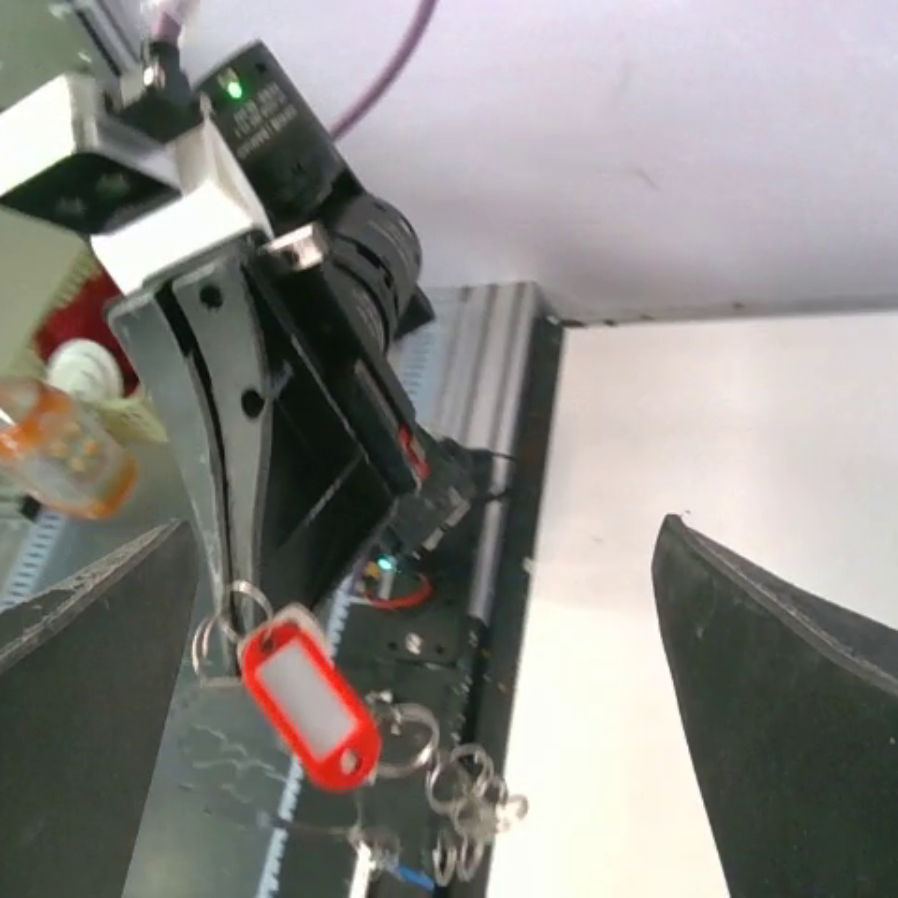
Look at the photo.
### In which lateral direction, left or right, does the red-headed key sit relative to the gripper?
Left.

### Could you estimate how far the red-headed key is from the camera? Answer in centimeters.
21.9 cm.

